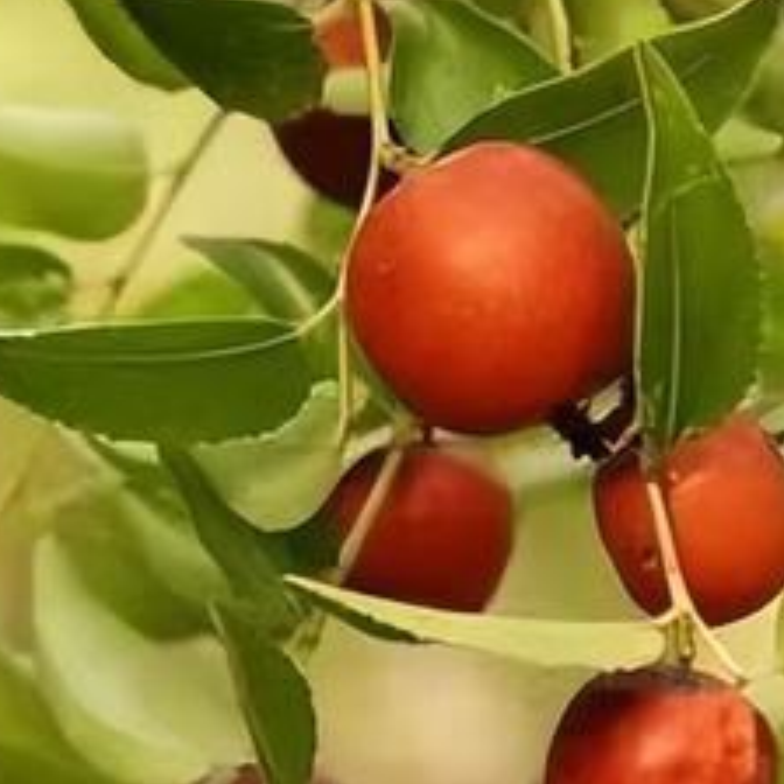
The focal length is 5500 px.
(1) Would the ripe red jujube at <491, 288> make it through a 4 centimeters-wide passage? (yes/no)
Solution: Yes
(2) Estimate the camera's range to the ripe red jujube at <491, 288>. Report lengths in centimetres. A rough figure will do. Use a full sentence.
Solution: The ripe red jujube at <491, 288> sits 45 centimeters from the camera.
